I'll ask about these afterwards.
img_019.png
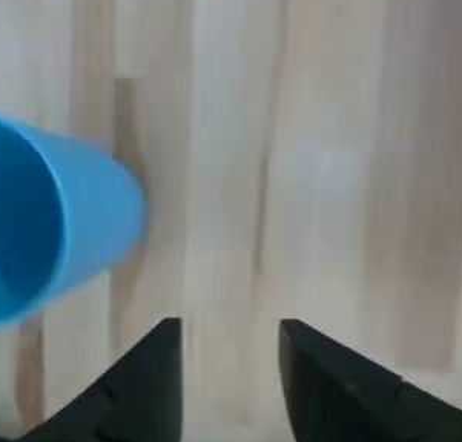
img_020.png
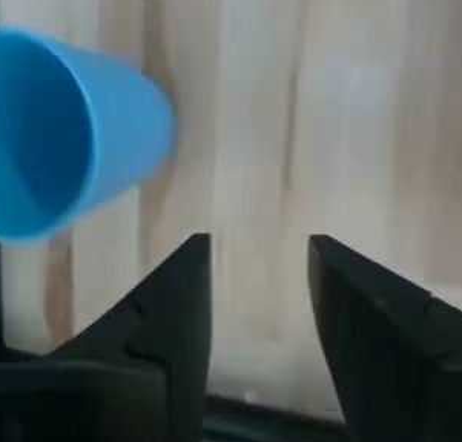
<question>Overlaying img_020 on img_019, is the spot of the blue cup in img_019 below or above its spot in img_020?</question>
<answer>below</answer>
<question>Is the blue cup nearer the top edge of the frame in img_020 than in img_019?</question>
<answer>yes</answer>
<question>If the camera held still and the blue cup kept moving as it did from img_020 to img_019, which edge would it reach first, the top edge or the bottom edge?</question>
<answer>the bottom edge</answer>
